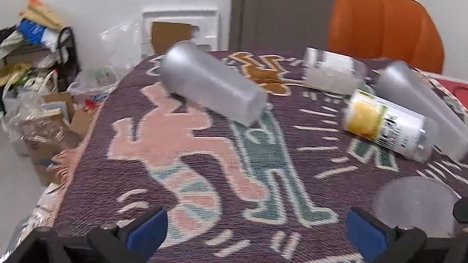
Prompt: Jaw opening for the frosted cup seen at (191, 73) in cm?
Response: 6.6 cm

Prompt: Camera distance of the frosted cup seen at (191, 73) in cm?
Response: 40.1 cm

Prompt: Depth reading at the bottle seen at (371, 117) in cm?
Response: 37.4 cm

